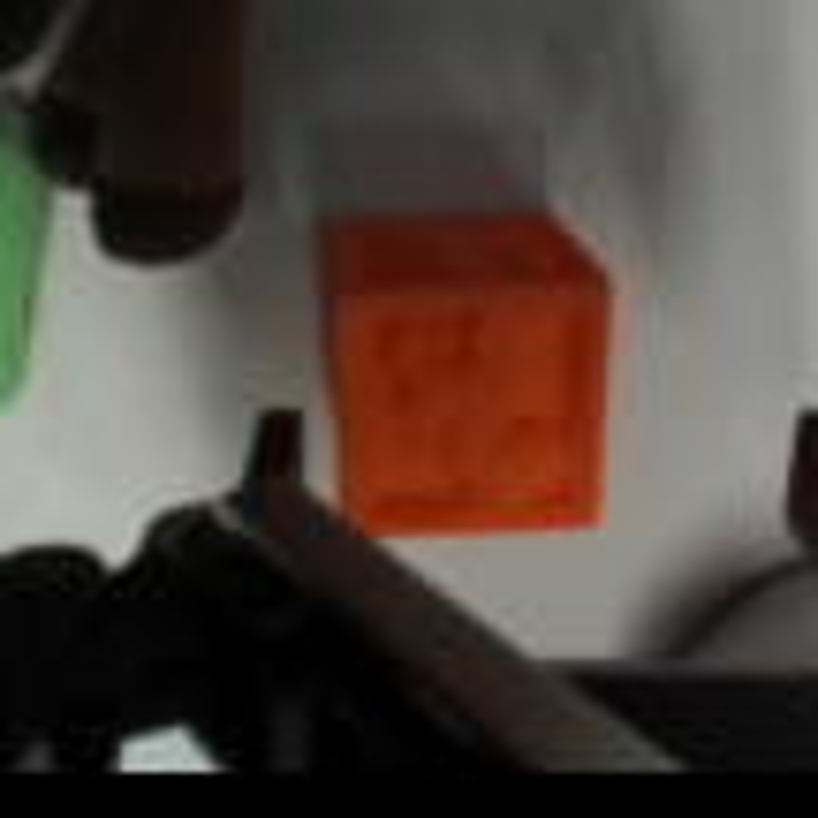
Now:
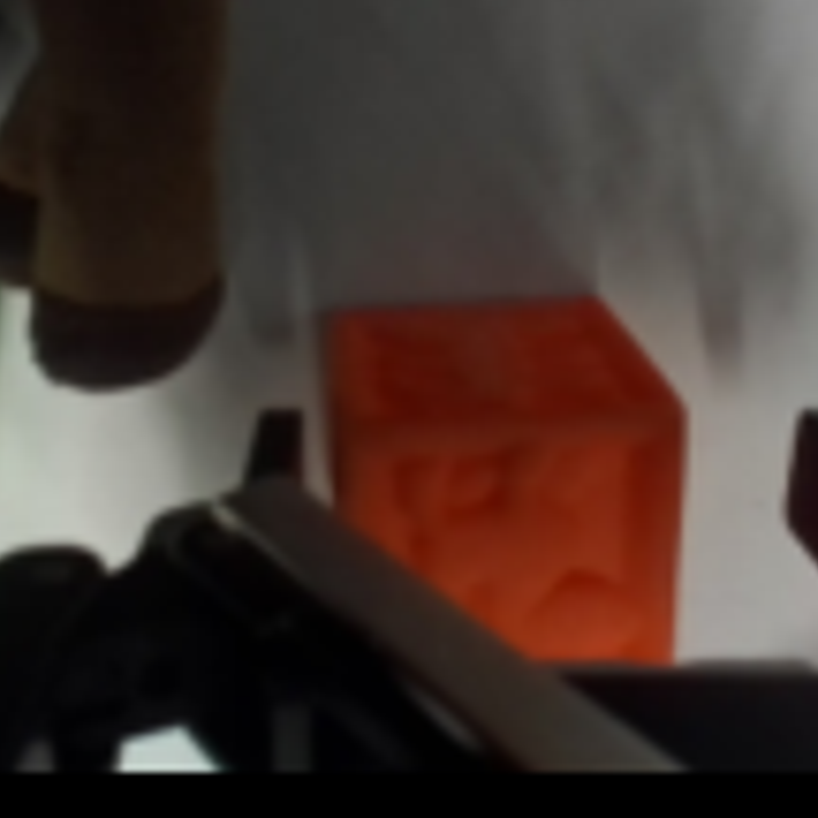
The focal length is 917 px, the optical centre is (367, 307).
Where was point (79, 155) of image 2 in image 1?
[140, 68]
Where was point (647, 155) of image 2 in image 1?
[589, 90]
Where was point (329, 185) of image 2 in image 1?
[327, 112]
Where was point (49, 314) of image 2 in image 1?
[108, 200]
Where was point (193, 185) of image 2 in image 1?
[227, 95]
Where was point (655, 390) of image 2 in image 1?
[588, 269]
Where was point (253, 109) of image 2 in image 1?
[265, 47]
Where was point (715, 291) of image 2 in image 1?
[645, 206]
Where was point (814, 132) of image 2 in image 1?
[725, 73]
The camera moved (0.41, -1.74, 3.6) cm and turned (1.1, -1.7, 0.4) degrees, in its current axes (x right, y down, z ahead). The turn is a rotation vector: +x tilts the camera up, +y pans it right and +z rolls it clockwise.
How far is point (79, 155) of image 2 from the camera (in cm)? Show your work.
In image 1: (140, 68)
Lens distortion: small
Without the rotation = (140, 68) rotated by (-1.1, 1.7, -0.4) degrees = (168, 90)
Shift in x = 168 - 79 = 89 px
Pixels from centre = 168 - 367 = -199 px
Depth = (focal length * move right - pixels from centre * move ahead) / shift = (917 * 0.41 - (-199) * 3.6) / 89 = (375.97 - (-716.4)) / 89 = 1092.37 / 89 = 12.3 cm
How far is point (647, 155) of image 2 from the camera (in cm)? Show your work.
In image 1: (589, 90)
Lens distortion: small
Without the rotation = (589, 90) rotated by (-1.1, 1.7, -0.4) degrees = (616, 105)
Shift in y = 105 - 155 = -50 px
Pixels from centre = 105 - 307 = -202 px
Depth = (focal length * move down - pixels from centre * move ahead) / shift = (917 * (-1.74) - (-202) * 3.6) / (-50) = (-1595.58 - (-727.2)) / (-50) = -868.38 / (-50) = 17.4 cm
